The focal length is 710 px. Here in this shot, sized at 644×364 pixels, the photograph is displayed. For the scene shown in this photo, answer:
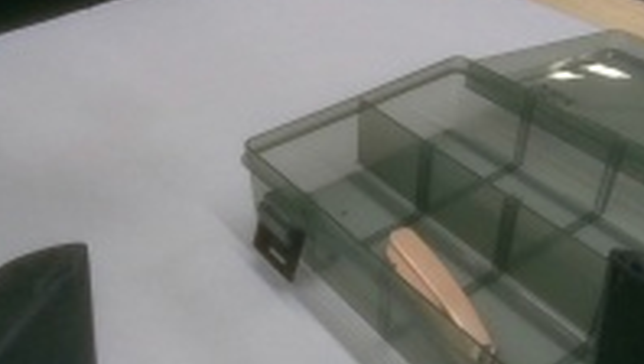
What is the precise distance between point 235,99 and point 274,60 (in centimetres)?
5.1

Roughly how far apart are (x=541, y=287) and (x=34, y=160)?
26.7 centimetres

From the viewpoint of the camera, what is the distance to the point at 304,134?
327mm

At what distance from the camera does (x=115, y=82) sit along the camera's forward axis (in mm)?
444

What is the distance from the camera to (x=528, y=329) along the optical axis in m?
0.27

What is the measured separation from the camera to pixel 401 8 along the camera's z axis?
1.687 feet

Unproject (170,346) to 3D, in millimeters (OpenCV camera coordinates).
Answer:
(-60, 65, 273)

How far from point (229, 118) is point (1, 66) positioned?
178 mm

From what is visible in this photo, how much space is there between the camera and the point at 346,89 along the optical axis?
1.403ft

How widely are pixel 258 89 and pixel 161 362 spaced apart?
20.8cm

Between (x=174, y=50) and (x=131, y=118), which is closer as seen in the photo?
(x=131, y=118)

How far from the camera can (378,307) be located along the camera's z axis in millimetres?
262

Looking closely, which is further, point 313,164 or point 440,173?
point 313,164

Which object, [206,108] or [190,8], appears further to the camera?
[190,8]

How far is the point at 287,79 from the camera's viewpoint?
44.0 centimetres

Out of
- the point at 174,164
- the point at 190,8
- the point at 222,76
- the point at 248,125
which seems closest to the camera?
the point at 174,164

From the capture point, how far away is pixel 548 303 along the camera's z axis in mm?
283

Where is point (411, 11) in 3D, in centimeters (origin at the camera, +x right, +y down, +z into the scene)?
(6.1, -11.9, 51.0)

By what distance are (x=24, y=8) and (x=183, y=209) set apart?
79.0 centimetres

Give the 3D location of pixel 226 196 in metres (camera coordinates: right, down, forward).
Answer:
(-0.048, 0.008, 0.349)

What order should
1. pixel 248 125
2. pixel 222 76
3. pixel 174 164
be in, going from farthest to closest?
1. pixel 222 76
2. pixel 248 125
3. pixel 174 164

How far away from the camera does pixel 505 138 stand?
361 millimetres

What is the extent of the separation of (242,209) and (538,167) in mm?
144
